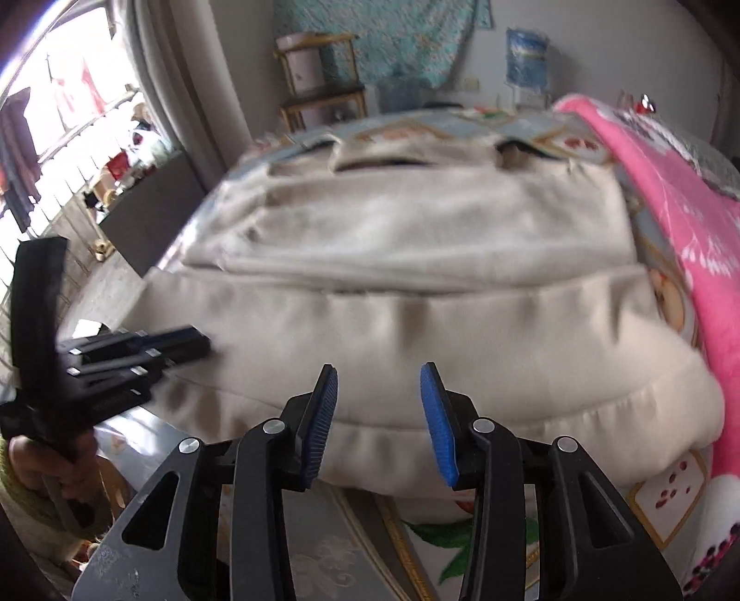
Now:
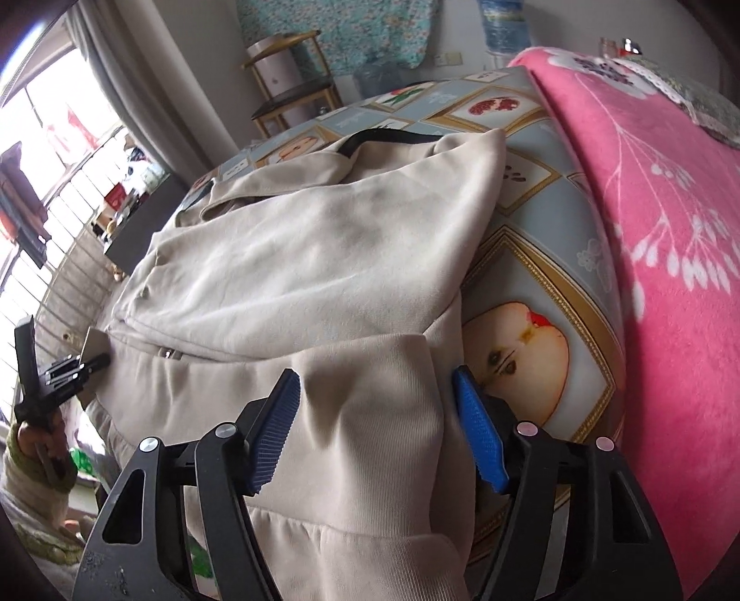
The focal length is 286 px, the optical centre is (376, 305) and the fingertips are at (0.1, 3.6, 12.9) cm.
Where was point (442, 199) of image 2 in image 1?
[596, 203]
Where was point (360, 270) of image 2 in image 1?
[574, 239]
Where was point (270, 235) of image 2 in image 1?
[459, 198]
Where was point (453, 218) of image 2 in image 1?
[614, 217]
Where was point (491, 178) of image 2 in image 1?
[622, 197]
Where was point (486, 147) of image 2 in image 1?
[611, 176]
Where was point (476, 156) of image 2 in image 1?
[606, 181]
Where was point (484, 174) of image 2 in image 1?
[617, 193]
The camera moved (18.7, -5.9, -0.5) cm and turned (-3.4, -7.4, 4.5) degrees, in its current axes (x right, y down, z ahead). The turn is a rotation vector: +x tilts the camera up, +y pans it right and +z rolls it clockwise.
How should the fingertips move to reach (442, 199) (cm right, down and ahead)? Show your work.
In image 1: (596, 203)
Lens distortion: too large to triangulate
Depth ≈ 17.2 cm
Right of the camera ≈ 4.3 cm
Down from the camera ≈ -6.9 cm
Offset = (right, down, depth) - fingertips = (4.3, -6.9, 17.2) - (0.1, 3.6, 12.9) = (4.2, -10.5, 4.3) cm
Is that point where the fingertips would close? no
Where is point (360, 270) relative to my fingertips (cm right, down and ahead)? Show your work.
In image 1: (574, 239)
Lens distortion: too large to triangulate
Depth ≈ 16.6 cm
Right of the camera = (x - centre x) × depth / focal length = (360 - 376) × 16.6 / 286 = -0.9 cm
Down from the camera = (y - centre y) × depth / focal length = (270 - 305) × 16.6 / 286 = -2.0 cm
Offset = (right, down, depth) - fingertips = (-0.9, -2.0, 16.6) - (0.1, 3.6, 12.9) = (-1.0, -5.6, 3.7) cm
Is that point where the fingertips would close? no
